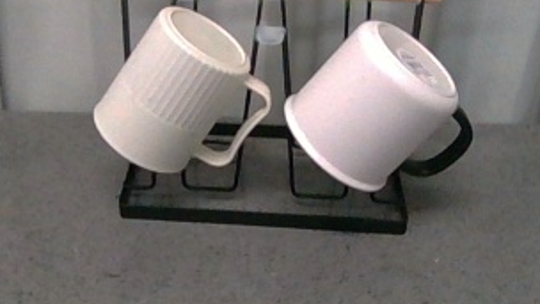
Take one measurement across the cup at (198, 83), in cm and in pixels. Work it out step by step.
Real size: about 11.3 cm
Endpoints: (141, 167), (231, 36)
Size in pixels = sqrt((231 - 141)^2 + (167 - 36)^2) = 159 px
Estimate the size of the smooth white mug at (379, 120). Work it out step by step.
Real size: about 10.9 cm
Endpoints: (329, 173), (438, 61)
Size in pixels = sqrt((438 - 329)^2 + (173 - 61)^2) = 156 px
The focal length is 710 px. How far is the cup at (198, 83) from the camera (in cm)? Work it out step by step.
Depth = focal length * real size / size in pixels = 710 * 11.3 / 159 = 50.5 cm
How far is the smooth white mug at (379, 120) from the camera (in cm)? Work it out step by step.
Depth = focal length * real size / size in pixels = 710 * 10.9 / 156 = 49.6 cm
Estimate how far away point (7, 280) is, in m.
0.497
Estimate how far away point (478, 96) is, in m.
0.697
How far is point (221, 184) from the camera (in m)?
0.589
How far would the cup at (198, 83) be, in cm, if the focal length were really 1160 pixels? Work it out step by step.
Depth = focal length * real size / size in pixels = 1160 * 11.3 / 159 = 82.4 cm
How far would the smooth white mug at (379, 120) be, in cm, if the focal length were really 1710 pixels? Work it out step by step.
Depth = focal length * real size / size in pixels = 1710 * 10.9 / 156 = 119.5 cm
